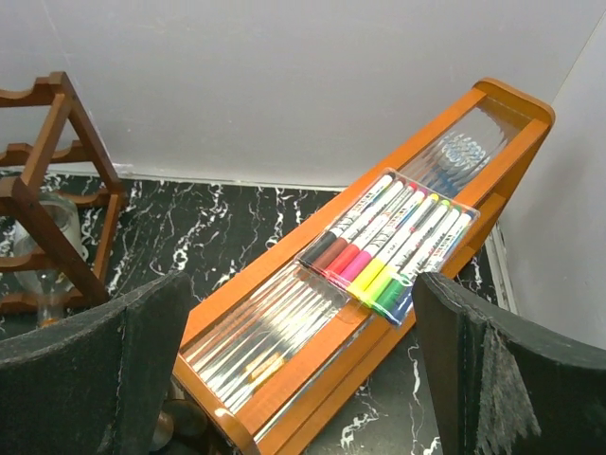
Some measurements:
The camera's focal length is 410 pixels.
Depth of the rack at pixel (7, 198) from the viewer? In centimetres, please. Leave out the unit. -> 43.0
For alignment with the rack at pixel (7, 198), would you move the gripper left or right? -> left
